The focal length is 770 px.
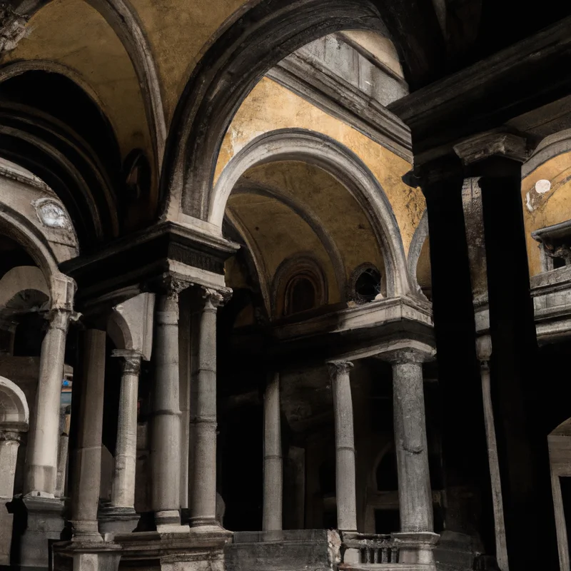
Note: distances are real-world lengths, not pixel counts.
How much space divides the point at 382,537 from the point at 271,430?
2643 millimetres

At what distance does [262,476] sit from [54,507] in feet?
16.3

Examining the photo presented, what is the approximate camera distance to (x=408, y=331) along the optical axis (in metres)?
12.5

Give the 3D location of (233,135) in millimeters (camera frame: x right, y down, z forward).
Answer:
(-704, -2017, 10312)

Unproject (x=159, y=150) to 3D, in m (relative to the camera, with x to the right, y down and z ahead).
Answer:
(-1.53, -1.64, 9.34)

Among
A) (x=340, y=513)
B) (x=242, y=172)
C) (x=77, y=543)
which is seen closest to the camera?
(x=77, y=543)

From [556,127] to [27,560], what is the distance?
384 inches

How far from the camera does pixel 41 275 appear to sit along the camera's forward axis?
16859mm

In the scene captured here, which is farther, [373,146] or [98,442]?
[373,146]

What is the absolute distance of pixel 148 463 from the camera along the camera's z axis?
29.0 ft

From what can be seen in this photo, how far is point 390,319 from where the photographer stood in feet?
41.3

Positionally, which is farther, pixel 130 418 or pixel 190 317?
pixel 130 418

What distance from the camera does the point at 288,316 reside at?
1430 cm

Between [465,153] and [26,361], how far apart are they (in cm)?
1378

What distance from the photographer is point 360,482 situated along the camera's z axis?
15.2m

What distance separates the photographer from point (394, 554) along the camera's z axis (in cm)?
1147

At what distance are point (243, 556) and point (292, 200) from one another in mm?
6180

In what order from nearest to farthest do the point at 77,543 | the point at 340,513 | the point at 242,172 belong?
the point at 77,543
the point at 242,172
the point at 340,513

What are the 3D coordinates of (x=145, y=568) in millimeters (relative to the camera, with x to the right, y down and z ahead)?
(-1430, 2886, 7832)

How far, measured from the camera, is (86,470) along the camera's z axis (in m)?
9.30

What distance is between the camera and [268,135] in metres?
11.0

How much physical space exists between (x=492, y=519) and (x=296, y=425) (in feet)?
33.1

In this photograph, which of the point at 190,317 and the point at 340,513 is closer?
the point at 190,317
